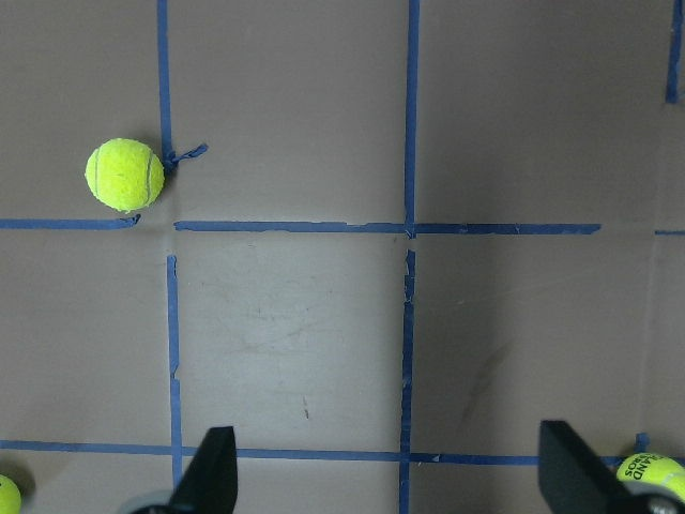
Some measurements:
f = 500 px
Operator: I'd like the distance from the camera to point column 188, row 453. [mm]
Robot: 527 mm
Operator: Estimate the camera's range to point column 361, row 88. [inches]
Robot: 18.7 in
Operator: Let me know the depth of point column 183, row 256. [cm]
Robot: 50.2 cm
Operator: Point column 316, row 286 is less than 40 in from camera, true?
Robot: yes
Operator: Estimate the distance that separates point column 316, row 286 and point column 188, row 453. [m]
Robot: 0.228 m
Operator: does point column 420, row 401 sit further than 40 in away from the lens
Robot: no
